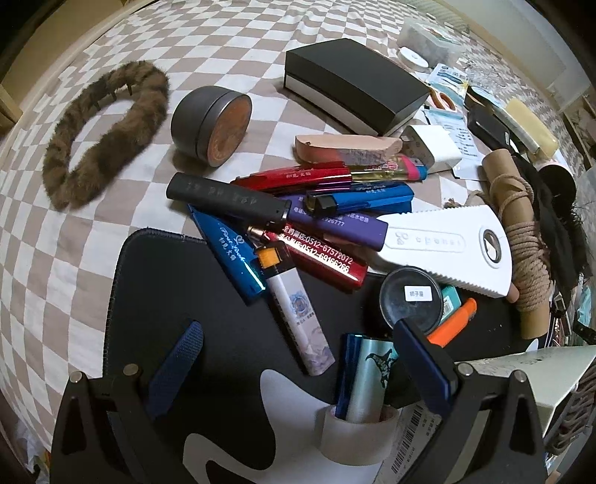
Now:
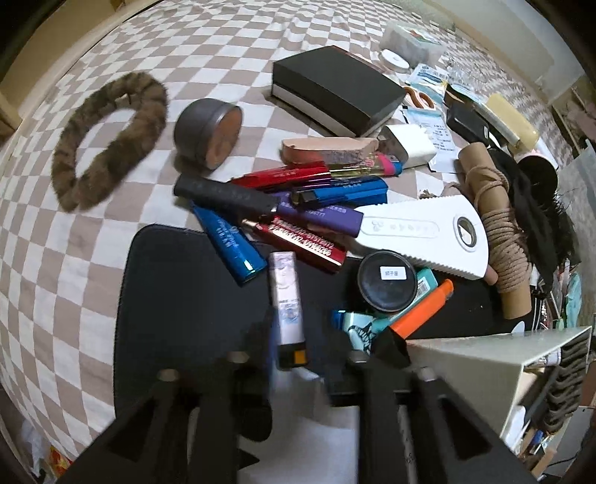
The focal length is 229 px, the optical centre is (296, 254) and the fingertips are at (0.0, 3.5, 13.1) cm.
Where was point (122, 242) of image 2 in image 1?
[112, 248]
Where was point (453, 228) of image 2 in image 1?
[479, 242]
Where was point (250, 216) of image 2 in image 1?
[256, 223]
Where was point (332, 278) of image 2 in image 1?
[348, 298]
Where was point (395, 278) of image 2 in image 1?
[421, 299]
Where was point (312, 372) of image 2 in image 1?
[322, 401]
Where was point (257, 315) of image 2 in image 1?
[264, 338]
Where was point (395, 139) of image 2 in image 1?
[420, 140]
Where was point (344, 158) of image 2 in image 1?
[366, 159]
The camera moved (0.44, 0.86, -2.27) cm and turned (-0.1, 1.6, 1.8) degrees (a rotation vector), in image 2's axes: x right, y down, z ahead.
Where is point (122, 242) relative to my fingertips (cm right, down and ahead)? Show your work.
Match in image 1: (112, 248)
Lens distortion: too large to triangulate
Depth by eye ≈ 13.8 cm
Right of the camera ≈ -13.2 cm
Down from the camera ≈ -0.9 cm
Offset = (right, down, depth) − fingertips = (-13.2, -0.9, 13.8) − (0.0, 3.5, 13.1) = (-13.2, -4.4, 0.7) cm
Between the fingers? no
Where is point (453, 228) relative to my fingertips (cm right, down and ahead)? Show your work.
Match in image 1: (479, 242)
Lens distortion: too large to triangulate
Depth by eye ≈ 17.3 cm
Right of the camera ≈ 14.5 cm
Down from the camera ≈ -2.4 cm
Offset = (right, down, depth) − fingertips = (14.5, -2.4, 17.3) − (0.0, 3.5, 13.1) = (14.5, -5.9, 4.2) cm
Between the fingers? no
